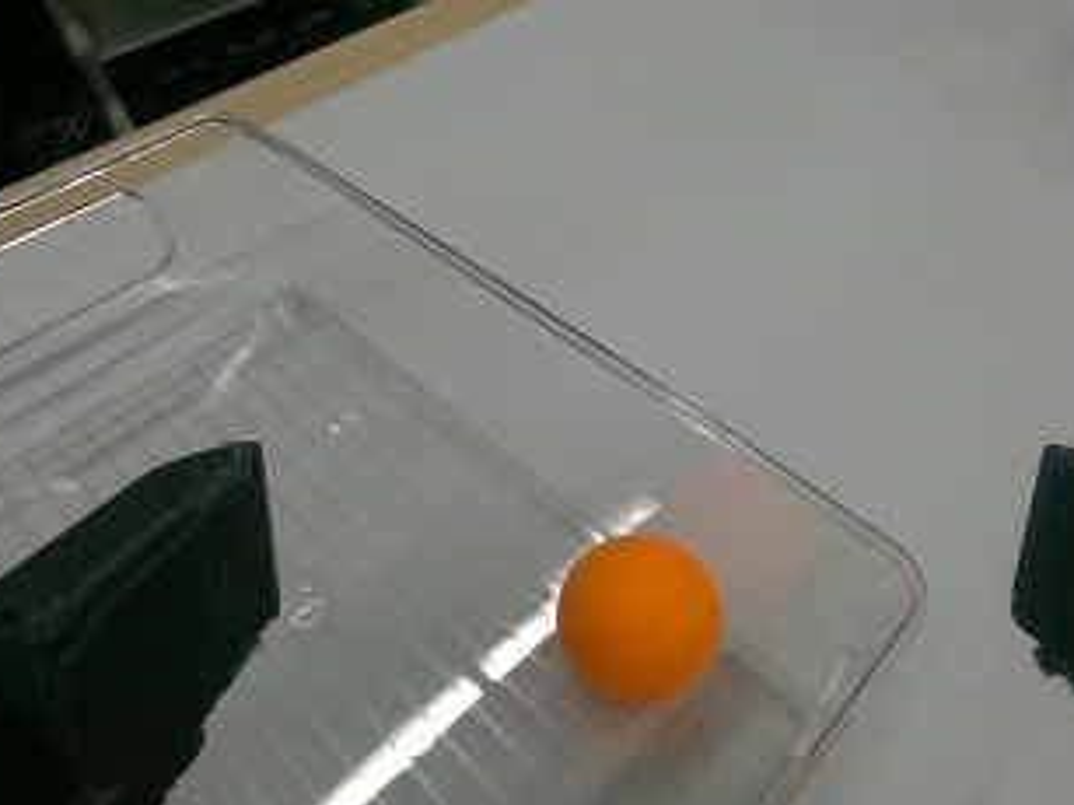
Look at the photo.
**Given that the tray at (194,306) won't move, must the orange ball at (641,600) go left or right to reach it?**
left

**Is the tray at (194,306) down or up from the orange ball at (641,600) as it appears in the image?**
up

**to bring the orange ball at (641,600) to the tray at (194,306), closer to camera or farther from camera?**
farther

